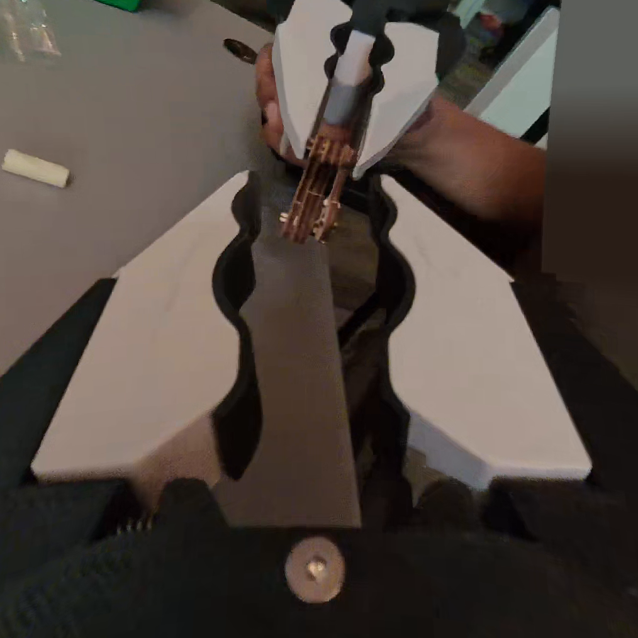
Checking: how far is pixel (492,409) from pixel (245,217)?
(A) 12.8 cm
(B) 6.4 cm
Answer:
B
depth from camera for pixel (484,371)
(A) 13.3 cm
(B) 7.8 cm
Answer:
B
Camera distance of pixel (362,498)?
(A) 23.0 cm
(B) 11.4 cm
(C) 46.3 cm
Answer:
A
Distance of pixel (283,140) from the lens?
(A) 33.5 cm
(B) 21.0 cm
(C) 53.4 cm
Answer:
B
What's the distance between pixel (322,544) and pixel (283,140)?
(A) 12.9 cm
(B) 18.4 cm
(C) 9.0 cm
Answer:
B
